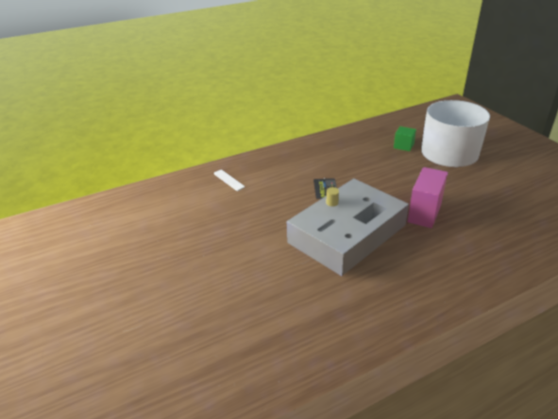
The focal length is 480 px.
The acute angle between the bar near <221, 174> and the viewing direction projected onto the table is 37 deg.
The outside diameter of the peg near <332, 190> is 2.6 centimeters.
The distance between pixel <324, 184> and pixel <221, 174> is 26.0 centimeters.
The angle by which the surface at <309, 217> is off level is 0 deg.
